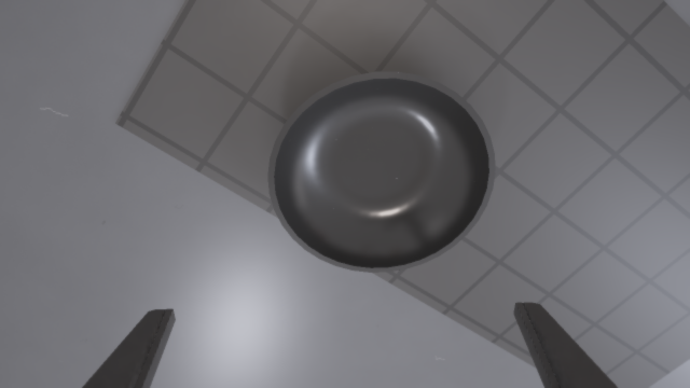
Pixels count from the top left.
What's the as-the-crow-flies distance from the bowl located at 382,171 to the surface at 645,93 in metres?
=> 0.137
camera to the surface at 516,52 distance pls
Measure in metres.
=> 0.254
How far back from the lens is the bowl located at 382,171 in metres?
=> 0.280
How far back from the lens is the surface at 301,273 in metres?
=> 0.318
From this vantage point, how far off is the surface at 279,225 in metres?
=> 0.300
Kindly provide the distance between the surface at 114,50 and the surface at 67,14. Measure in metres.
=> 0.024
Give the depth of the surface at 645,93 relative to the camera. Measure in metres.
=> 0.267
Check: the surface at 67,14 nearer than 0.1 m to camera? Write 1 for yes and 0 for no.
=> 0
